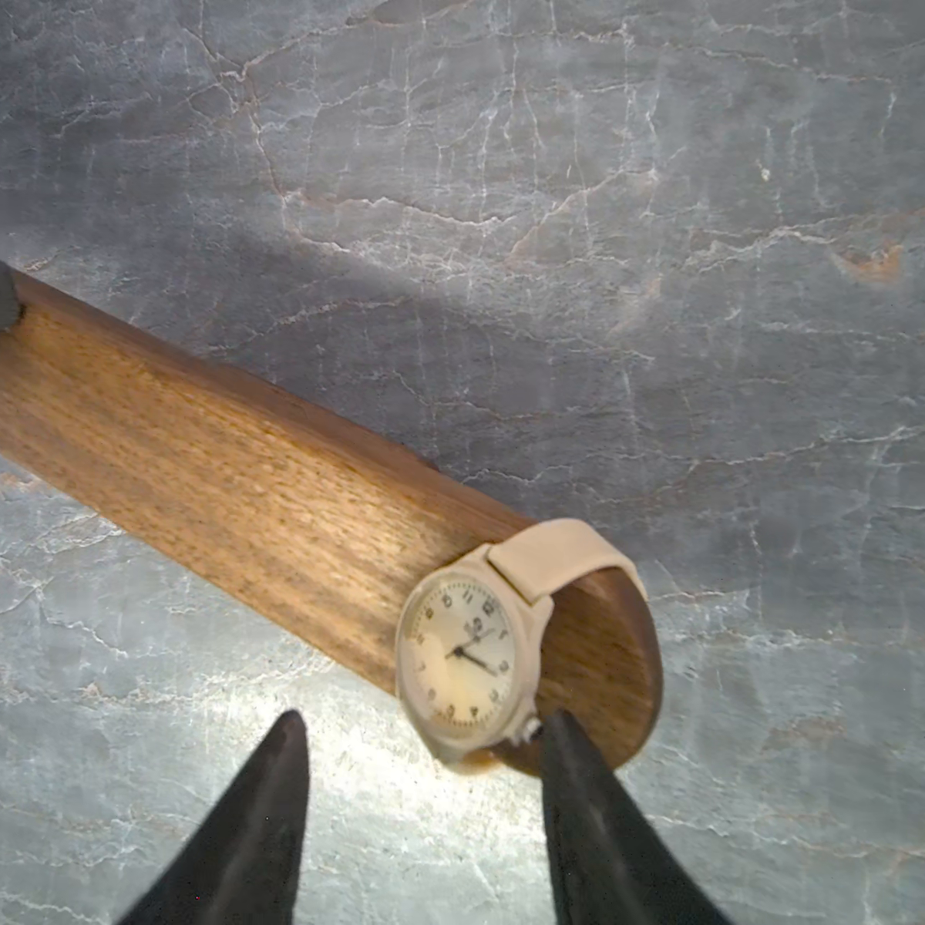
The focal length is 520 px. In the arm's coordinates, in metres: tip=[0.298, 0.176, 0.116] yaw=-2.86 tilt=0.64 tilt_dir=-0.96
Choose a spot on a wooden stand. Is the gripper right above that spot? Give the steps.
Wooden stand: pixel (300, 509)
Spot straight below the gripper: (425, 740)
Error right in the image ≈ -0.031 m
Error up in the image ≈ 0.040 m
Image right, in the arm's axes = (cos(yaw), sin(yaw)) = (cos(-2.86), sin(-2.86)) = (-0.961, -0.278)
Image up, in the arm's axes = (-sin(yaw), cos(yaw)) = (0.278, -0.961)
Move = error right × image right + error up × image up = -0.031 × (-0.961, -0.278) + 0.040 × (0.278, -0.961) = (0.041, -0.030) m
Goal = tip + move = (0.298, 0.176) + (0.041, -0.030) = (0.339, 0.146) m
Length of the move = √(0.041² + (-0.030)²) = 0.051 m
Lined up (within 0.02 m)? 0.051 ≥ 0.02, so no
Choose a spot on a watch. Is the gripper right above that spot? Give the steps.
Watch: pixel (474, 618)
Spot straight below the gripper: (425, 740)
Error right in the image ≈ 0.010 m
Error up in the image ≈ 0.021 m
Image right, in the arm's axes = (cos(yaw), sin(yaw)) = (cos(-2.86), sin(-2.86)) = (-0.961, -0.278)
Image up, in the arm's axes = (-sin(yaw), cos(yaw)) = (0.278, -0.961)
Move = error right × image right + error up × image up = 0.010 × (-0.961, -0.278) + 0.021 × (0.278, -0.961) = (-0.004, -0.023) m
Goal = tip + move = (0.298, 0.176) + (-0.004, -0.023) = (0.294, 0.153) m
Length of the move = √((-0.004)² + (-0.023)²) = 0.023 m
Lined up (within 0.02 m)? 0.023 ≥ 0.02, so no
